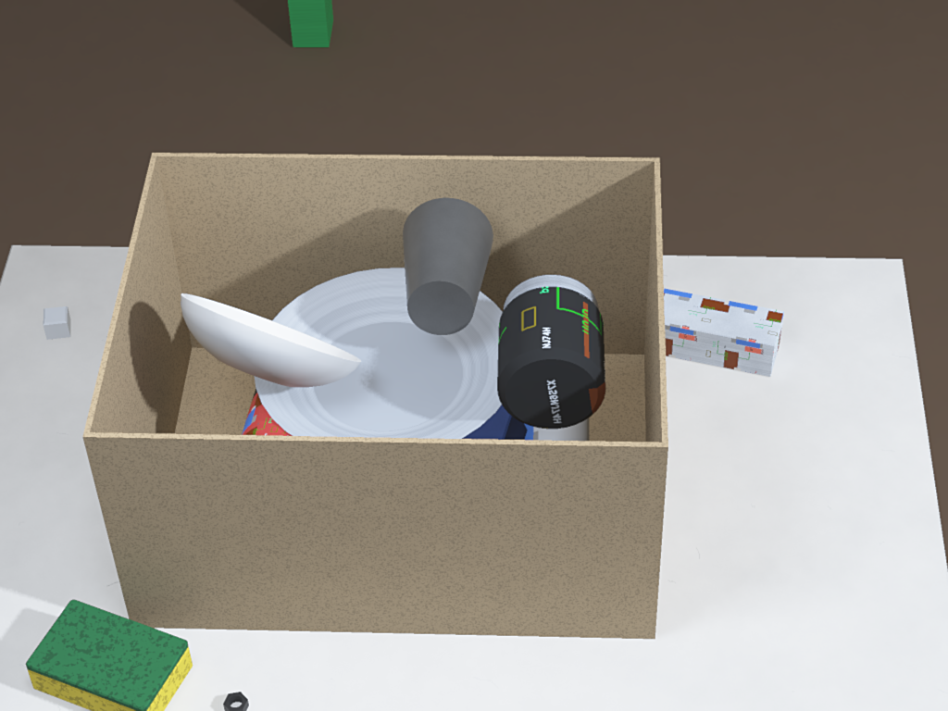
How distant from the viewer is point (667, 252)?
290.6 centimetres

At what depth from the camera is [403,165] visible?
60.94 inches

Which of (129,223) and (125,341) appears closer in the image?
(125,341)

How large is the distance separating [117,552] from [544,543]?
31.3 centimetres

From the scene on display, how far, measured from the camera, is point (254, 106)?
10.392 ft

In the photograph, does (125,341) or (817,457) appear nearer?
(125,341)

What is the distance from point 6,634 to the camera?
4.938 feet

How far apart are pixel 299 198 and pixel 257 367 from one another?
0.683 ft

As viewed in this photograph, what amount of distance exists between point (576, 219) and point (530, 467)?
0.983 feet

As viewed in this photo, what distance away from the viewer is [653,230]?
5.045 ft

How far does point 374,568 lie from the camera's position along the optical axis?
144.0 centimetres

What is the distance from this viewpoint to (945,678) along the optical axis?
145.6 cm

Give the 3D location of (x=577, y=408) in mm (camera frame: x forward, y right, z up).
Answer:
(1438, 75, -39)

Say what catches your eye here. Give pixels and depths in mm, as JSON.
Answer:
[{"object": "bowl", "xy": [263, 346], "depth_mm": 1403}, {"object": "cube", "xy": [56, 322], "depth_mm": 1711}]

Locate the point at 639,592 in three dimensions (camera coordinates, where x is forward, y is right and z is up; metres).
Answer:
(1.446, 0.121, -0.175)

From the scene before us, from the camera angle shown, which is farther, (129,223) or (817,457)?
(129,223)

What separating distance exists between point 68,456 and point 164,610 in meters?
0.204

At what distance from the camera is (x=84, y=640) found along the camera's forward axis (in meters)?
1.461
